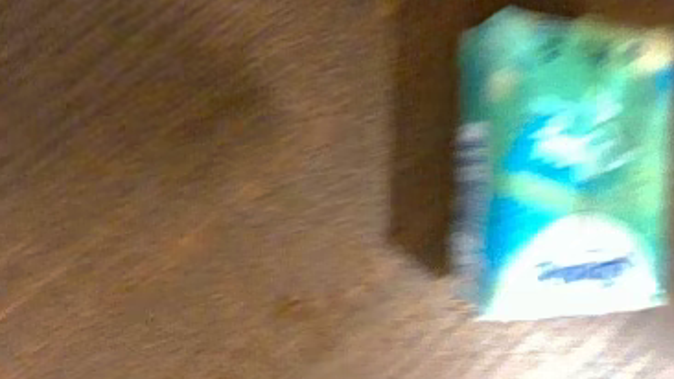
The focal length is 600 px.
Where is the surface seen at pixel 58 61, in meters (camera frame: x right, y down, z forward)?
(-0.066, -0.031, 0.155)

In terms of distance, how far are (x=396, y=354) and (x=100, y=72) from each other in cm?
11.0

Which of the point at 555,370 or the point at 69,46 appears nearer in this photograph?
the point at 69,46

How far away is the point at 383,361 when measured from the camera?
0.17m

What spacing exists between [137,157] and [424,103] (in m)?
0.08

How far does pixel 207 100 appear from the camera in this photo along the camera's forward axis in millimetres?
161

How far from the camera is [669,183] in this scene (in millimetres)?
184

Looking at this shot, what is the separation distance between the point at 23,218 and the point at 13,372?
0.04 metres

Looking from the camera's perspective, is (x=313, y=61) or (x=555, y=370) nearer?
(x=313, y=61)

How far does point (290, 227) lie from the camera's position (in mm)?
167

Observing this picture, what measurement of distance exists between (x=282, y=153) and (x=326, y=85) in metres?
0.02

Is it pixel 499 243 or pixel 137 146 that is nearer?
pixel 499 243

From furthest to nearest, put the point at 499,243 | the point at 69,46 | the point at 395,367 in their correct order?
the point at 395,367 > the point at 69,46 > the point at 499,243

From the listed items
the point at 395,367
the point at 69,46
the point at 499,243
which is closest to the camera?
the point at 499,243

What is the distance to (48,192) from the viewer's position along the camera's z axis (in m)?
0.16

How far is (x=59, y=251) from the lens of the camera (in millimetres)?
159

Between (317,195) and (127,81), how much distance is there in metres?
0.06

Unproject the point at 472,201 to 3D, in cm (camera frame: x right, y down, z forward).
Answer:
(3.3, 0.3, 14.3)

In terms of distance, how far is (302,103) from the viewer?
164mm

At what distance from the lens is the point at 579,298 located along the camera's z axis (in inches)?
5.50

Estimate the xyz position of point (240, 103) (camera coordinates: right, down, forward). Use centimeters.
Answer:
(-2.5, -2.2, 16.2)

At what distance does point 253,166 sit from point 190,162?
1.6cm

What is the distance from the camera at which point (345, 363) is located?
0.569ft
